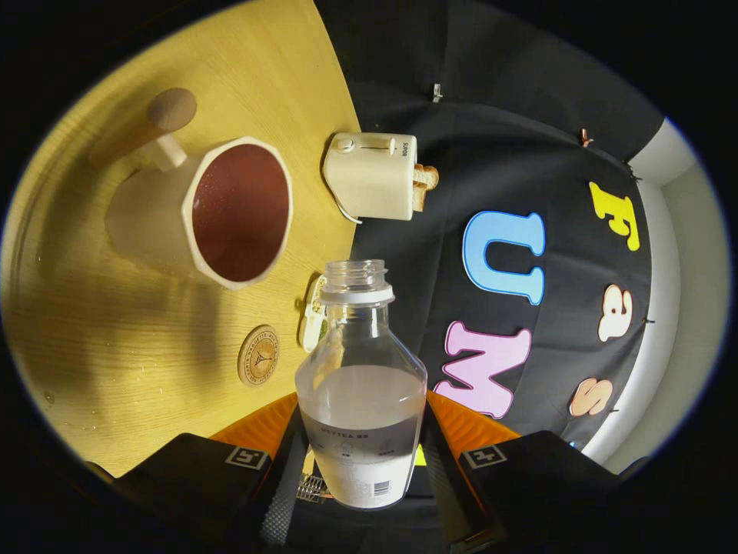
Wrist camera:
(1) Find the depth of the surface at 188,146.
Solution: It's about 149 millimeters away.
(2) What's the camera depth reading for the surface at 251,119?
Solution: Roughly 221 millimeters from the viewpoint.
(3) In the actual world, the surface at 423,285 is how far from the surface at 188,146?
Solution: It's about 652 millimeters.
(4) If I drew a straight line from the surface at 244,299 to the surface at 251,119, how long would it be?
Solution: 249 millimeters
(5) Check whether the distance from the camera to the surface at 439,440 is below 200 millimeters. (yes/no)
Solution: yes
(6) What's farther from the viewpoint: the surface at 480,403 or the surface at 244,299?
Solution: The farther one is the surface at 480,403.
